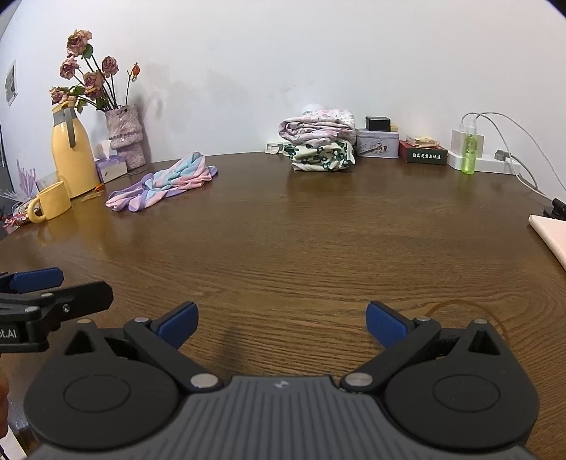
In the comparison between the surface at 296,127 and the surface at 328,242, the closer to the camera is the surface at 328,242.
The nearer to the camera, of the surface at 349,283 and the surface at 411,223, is the surface at 349,283.
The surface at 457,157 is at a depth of forty-seven centimetres.
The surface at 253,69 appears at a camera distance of sixty-four centimetres.
